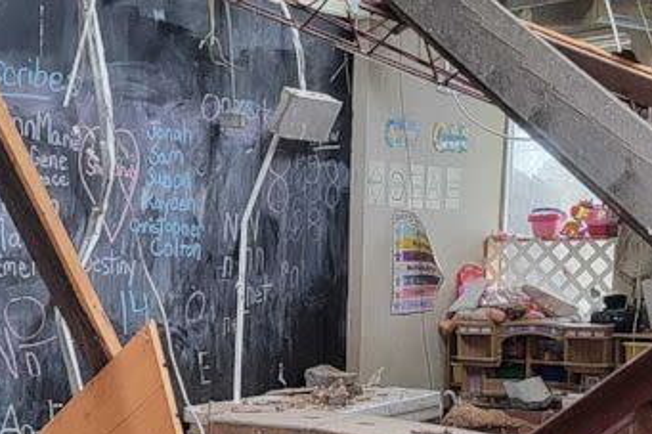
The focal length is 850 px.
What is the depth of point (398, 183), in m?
4.90
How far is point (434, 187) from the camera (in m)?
5.22
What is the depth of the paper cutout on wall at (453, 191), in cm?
536.7
